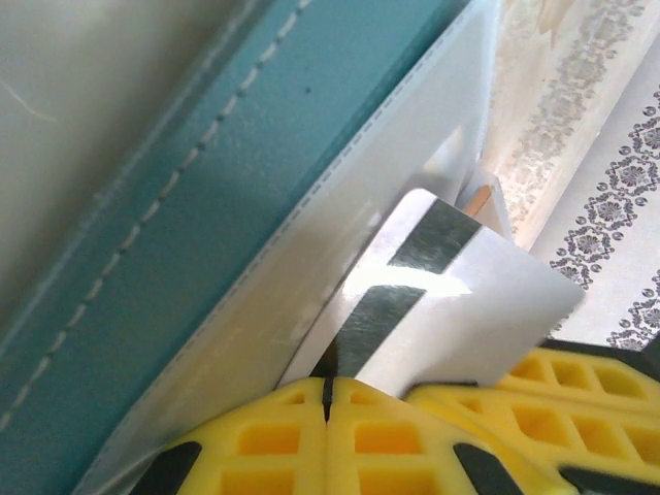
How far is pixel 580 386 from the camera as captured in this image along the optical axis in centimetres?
10.6

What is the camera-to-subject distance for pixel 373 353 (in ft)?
0.30

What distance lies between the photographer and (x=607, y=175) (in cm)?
62.1

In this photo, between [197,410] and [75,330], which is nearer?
[75,330]

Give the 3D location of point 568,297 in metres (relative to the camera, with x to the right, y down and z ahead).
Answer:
(0.053, 0.010, 0.087)

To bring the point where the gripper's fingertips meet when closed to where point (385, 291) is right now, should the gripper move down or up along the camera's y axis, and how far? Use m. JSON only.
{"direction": "up", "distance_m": 0.026}

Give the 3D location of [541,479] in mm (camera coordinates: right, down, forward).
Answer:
(44, 45, 80)

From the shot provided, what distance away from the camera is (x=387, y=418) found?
7.1cm

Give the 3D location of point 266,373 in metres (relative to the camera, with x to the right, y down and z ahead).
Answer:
(-0.011, 0.024, 0.080)

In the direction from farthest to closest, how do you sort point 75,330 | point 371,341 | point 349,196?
point 371,341 > point 349,196 > point 75,330

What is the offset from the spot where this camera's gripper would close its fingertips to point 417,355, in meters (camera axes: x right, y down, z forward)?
(0.021, -0.010, 0.002)

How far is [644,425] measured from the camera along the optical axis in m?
0.09

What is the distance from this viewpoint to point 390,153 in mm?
65

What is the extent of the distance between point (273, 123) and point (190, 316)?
0.03m

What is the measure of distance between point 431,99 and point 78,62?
49 mm

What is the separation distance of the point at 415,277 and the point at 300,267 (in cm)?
2.8

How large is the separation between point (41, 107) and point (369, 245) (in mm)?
58

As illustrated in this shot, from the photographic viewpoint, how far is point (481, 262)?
8.3cm

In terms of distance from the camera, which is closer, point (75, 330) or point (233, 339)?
point (75, 330)

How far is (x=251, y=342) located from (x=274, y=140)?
0.04 m

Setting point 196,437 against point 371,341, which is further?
point 371,341

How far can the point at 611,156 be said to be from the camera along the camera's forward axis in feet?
2.02

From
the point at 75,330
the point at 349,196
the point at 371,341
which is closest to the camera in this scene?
the point at 75,330

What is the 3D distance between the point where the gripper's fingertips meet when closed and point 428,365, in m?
0.03

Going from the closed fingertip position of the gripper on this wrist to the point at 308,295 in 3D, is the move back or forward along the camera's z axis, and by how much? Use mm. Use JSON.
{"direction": "back", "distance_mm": 18}

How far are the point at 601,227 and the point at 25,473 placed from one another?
758mm

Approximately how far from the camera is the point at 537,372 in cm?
10.8
